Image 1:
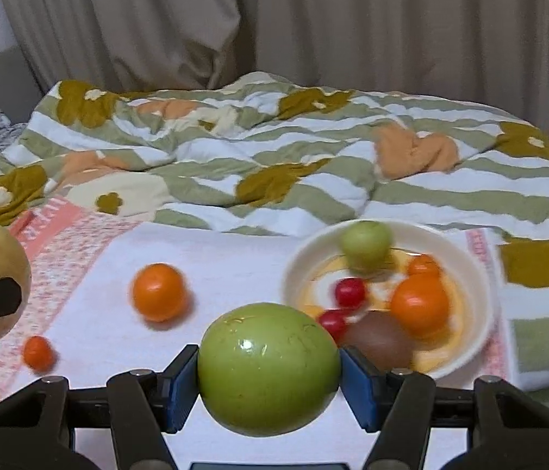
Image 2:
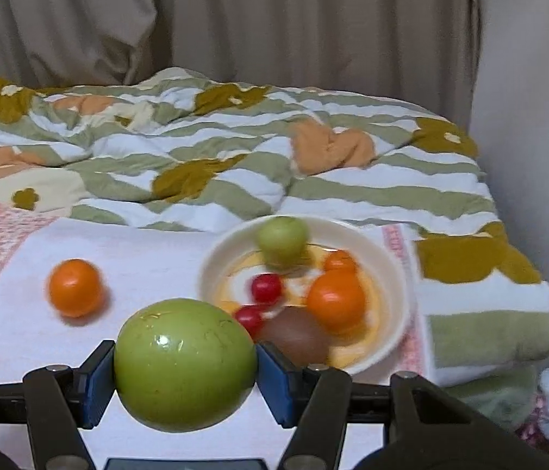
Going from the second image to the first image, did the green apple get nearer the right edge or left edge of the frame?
Right edge
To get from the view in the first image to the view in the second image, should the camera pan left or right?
Right
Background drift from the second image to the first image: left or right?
Right
